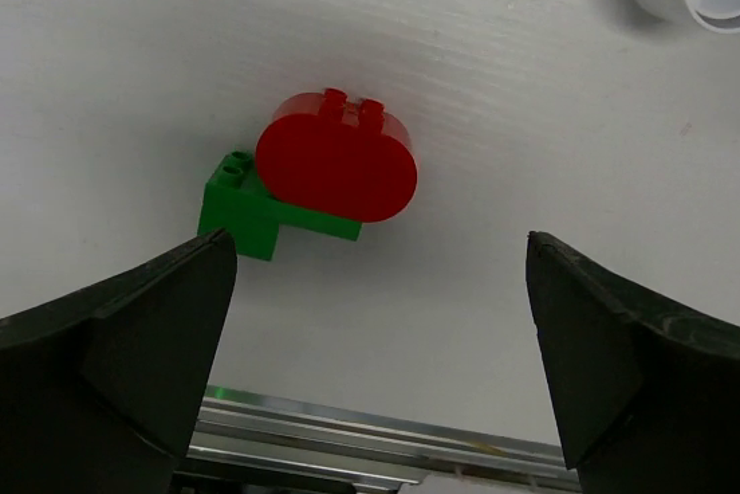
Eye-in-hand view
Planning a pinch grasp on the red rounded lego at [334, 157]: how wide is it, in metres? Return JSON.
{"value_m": 0.06}
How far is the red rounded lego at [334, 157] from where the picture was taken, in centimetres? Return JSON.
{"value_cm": 20}
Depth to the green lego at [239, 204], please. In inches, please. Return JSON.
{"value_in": 8}
